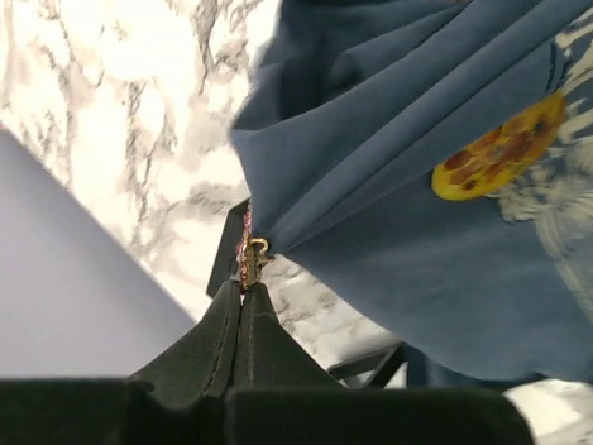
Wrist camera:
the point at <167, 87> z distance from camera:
35.4 centimeters.
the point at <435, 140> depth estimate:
19.2 centimeters.
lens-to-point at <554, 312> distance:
24.6 centimeters.
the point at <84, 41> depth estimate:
37.9 centimeters.
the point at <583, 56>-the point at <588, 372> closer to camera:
The point at <583, 56>.
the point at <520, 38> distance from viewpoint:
19.3 centimeters.
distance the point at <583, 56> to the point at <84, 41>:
34.1 centimeters.
